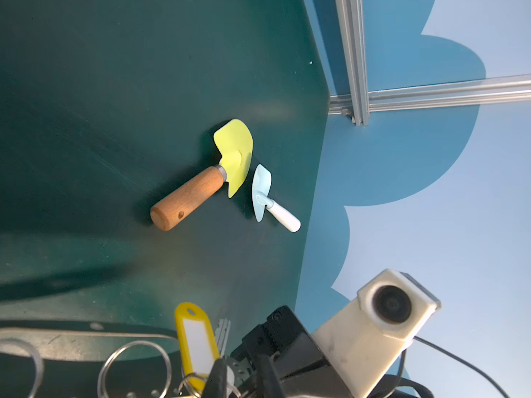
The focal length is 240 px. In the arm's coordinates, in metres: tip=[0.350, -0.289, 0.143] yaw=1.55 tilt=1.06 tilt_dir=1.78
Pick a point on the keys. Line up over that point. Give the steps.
Keys: pixel (196, 342)
Going straight down, the gripper lands at: (67, 288)
Error right in the picture ≈ 0.018 m
Error up in the picture ≈ -0.016 m
Picture right, in the arm's axes = (cos(yaw), sin(yaw)) = (cos(1.55), sin(1.55)) = (0.021, 1.000)
Picture up, in the arm's axes = (-sin(yaw), cos(yaw)) = (-1.000, 0.021)
Move = error right × picture right + error up × picture up = 0.018 × (0.021, 1.000) + (-0.016) × (-1.000, 0.021) = (0.016, 0.018) m
New position = tip + move = (0.350, -0.289) + (0.016, 0.018) = (0.366, -0.271) m
Length of the move = √(0.016² + 0.018²) = 0.024 m
Already lined up (within 0.02 m)? 0.024 ≥ 0.02, so no
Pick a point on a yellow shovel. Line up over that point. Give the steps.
Yellow shovel: pixel (200, 185)
Going straight down, the gripper lands at: (67, 288)
Error right in the picture ≈ 0.107 m
Error up in the picture ≈ 0.051 m
Picture right, in the arm's axes = (cos(yaw), sin(yaw)) = (cos(1.55), sin(1.55)) = (0.021, 1.000)
Picture up, in the arm's axes = (-sin(yaw), cos(yaw)) = (-1.000, 0.021)
Move = error right × picture right + error up × picture up = 0.107 × (0.021, 1.000) + 0.051 × (-1.000, 0.021) = (-0.049, 0.108) m
New position = tip + move = (0.350, -0.289) + (-0.049, 0.108) = (0.301, -0.181) m
Length of the move = √((-0.049)² + 0.108²) = 0.119 m
Already lined up (within 0.02 m)? 0.119 ≥ 0.02, so no
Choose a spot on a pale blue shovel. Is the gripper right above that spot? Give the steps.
Pale blue shovel: pixel (267, 203)
Going straight down, the gripper lands at: (67, 288)
Error right in the picture ≈ 0.271 m
Error up in the picture ≈ 0.013 m
Picture right, in the arm's axes = (cos(yaw), sin(yaw)) = (cos(1.55), sin(1.55)) = (0.021, 1.000)
Picture up, in the arm's axes = (-sin(yaw), cos(yaw)) = (-1.000, 0.021)
Move = error right × picture right + error up × picture up = 0.271 × (0.021, 1.000) + 0.013 × (-1.000, 0.021) = (-0.007, 0.271) m
New position = tip + move = (0.350, -0.289) + (-0.007, 0.271) = (0.343, -0.018) m
Length of the move = √((-0.007)² + 0.271²) = 0.271 m
Lined up (within 0.02 m)? 0.271 ≥ 0.02, so no
